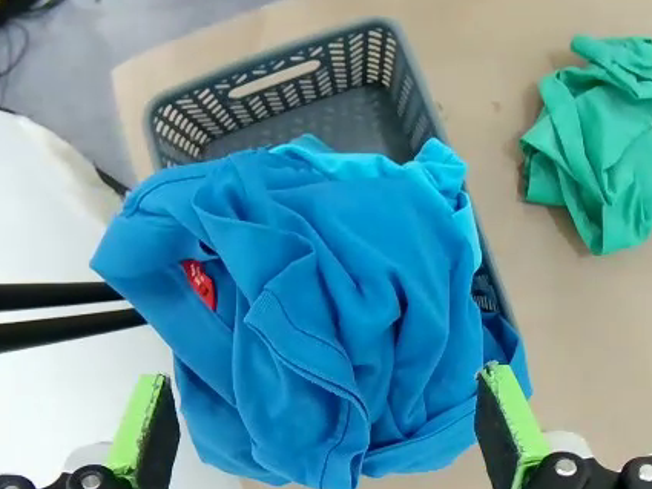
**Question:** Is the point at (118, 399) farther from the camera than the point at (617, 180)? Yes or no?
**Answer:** Yes.

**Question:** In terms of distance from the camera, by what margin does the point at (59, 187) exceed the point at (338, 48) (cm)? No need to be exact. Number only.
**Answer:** 94

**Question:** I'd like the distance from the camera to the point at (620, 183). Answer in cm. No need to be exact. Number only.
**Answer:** 44

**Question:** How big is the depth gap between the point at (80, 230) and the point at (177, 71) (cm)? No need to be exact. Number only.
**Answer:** 72

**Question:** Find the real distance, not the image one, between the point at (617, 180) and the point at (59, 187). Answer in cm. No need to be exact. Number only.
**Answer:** 136

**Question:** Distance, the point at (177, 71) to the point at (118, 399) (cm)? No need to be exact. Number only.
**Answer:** 55

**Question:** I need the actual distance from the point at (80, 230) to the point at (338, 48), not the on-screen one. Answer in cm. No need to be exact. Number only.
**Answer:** 105

